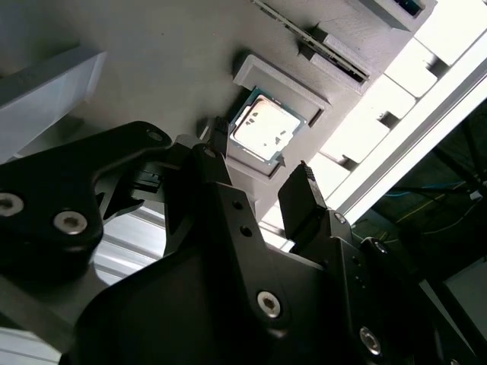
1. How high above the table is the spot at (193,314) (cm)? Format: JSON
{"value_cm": 14.4}
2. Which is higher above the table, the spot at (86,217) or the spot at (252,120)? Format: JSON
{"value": "spot at (86,217)"}
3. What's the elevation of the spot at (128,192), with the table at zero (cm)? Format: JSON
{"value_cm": 9.1}
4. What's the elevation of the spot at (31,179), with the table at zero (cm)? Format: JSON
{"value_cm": 12.0}
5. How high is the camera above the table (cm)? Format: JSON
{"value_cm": 17.8}
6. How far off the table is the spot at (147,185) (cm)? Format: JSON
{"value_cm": 8.9}
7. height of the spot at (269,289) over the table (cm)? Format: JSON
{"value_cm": 13.9}
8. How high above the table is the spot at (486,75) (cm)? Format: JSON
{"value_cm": 0.0}
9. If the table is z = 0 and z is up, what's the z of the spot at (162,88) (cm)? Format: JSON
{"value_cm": 0.0}
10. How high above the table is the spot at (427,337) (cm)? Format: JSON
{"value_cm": 14.1}
